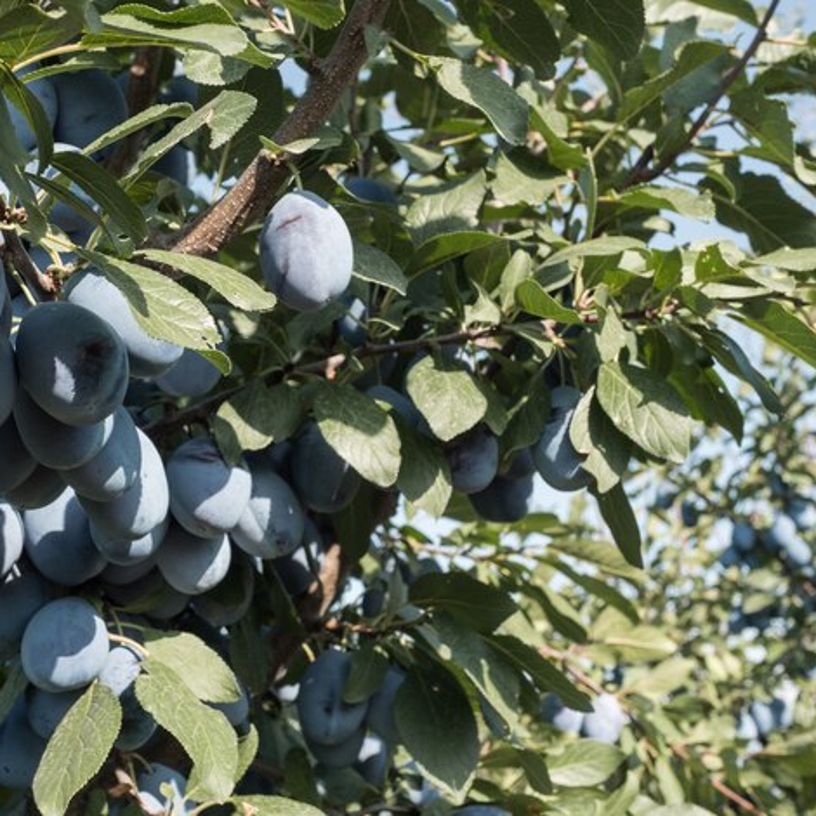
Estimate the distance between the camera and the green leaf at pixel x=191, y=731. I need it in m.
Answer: Around 0.770 m.
